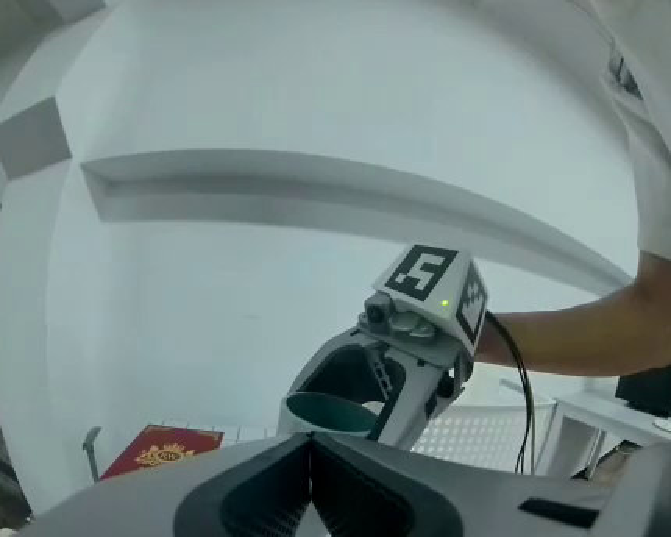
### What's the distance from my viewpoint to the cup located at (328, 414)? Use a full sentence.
The distance between the lens and the cup located at (328, 414) is 18.0 cm.

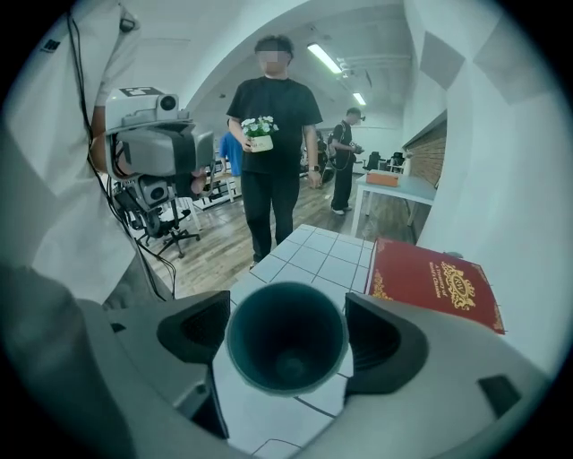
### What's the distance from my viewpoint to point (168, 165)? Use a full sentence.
The distance between the lens and point (168, 165) is 6.1 cm.

